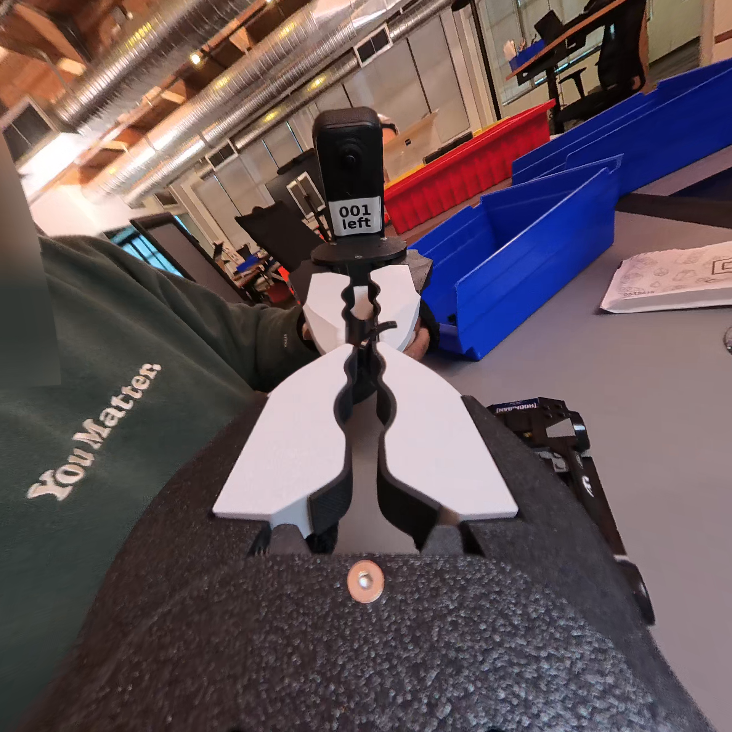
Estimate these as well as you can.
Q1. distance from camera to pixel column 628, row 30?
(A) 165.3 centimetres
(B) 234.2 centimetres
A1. B

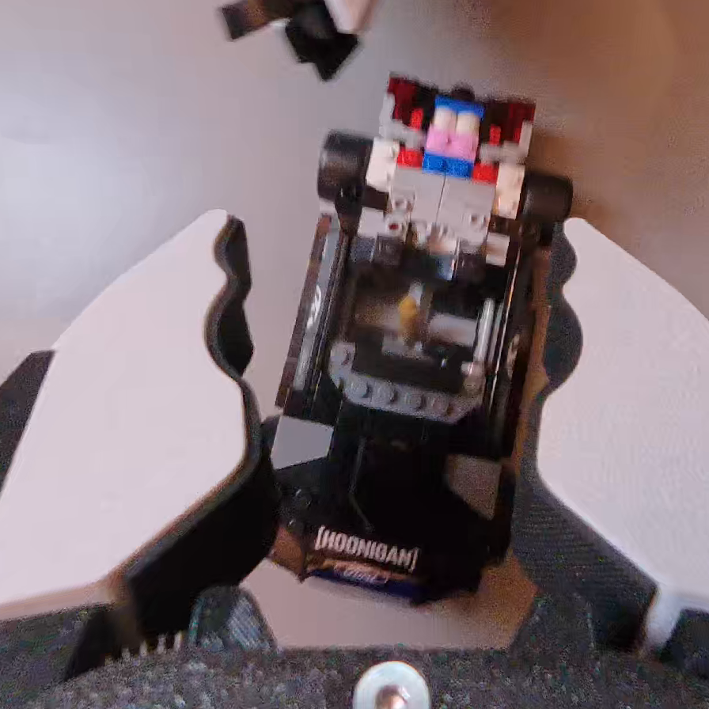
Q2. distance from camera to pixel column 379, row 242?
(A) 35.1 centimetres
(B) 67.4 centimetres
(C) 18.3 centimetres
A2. C

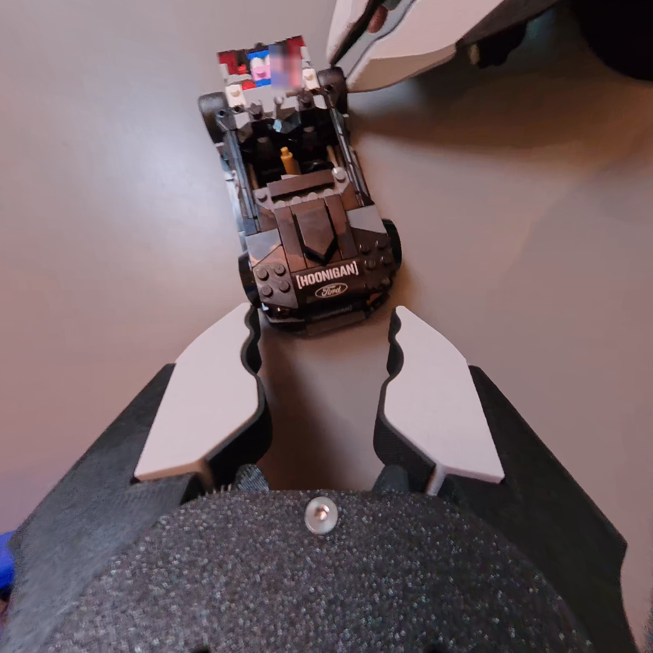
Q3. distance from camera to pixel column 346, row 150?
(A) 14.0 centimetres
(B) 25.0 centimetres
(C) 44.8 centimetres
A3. A

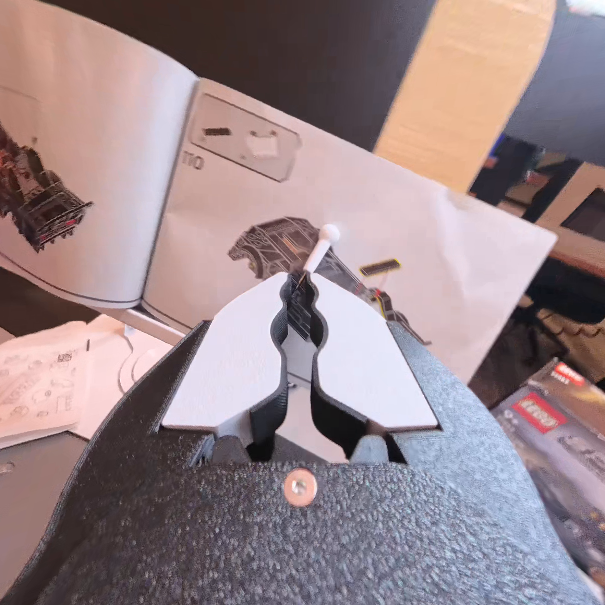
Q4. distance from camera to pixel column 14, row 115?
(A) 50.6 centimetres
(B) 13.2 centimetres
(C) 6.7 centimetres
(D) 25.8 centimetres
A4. B

